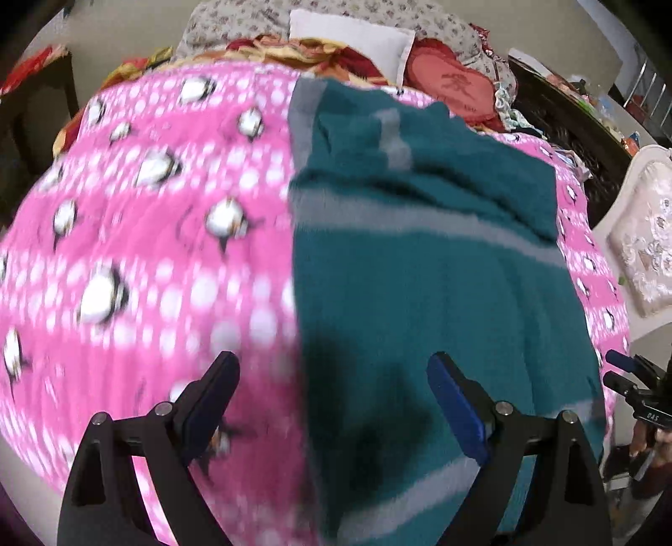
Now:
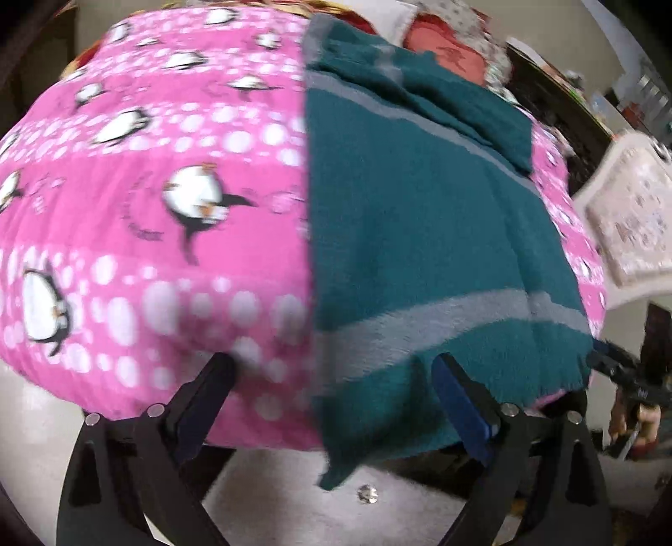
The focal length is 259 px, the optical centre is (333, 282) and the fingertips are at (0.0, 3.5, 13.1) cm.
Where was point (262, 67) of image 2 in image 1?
[242, 178]
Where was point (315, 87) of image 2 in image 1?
[303, 223]
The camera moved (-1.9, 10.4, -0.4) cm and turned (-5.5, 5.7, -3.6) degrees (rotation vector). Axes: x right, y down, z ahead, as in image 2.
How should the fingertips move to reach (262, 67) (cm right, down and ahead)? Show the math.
Same point in image 1: (242, 178)
Lens distortion: too large to triangulate
Estimated depth ≈ 18.7 cm
Right of the camera ≈ -7.2 cm
Down from the camera ≈ -21.7 cm
From the fingertips = (right, down, depth) - fingertips = (-7.2, -21.7, 18.7) - (0.0, 3.5, 13.1) = (-7.2, -25.2, 5.6) cm
Between the fingers? no
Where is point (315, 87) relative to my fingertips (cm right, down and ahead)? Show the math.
Same point in image 1: (303, 223)
Lens distortion: too large to triangulate
Estimated depth ≈ 17.0 cm
Right of the camera ≈ -1.5 cm
Down from the camera ≈ -16.3 cm
From the fingertips = (right, down, depth) - fingertips = (-1.5, -16.3, 17.0) - (0.0, 3.5, 13.1) = (-1.5, -19.8, 3.9) cm
Between the fingers? no
